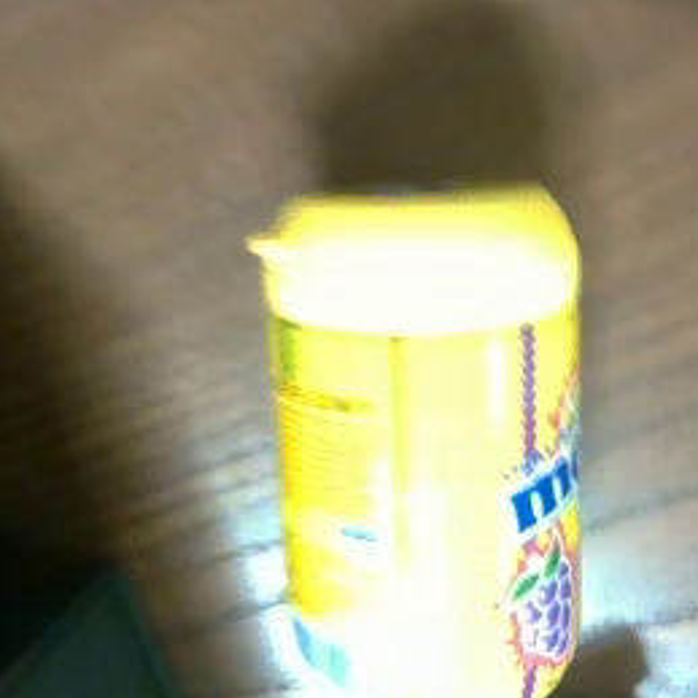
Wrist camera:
(1) Looking at the lid, how wide is it in millimetres? Use a full sentence.
Solution: A gripper closing on the lid needs an opening of about 23 mm.
(2) What distance separates the lid from the camera in millimetres? Use a full sentence.
Solution: In camera coordinates, the lid has a depth of 139 mm.
(3) The lid, length end to end in millimetres? Use a full sentence.
Solution: End to end, the lid spans about 54 mm.
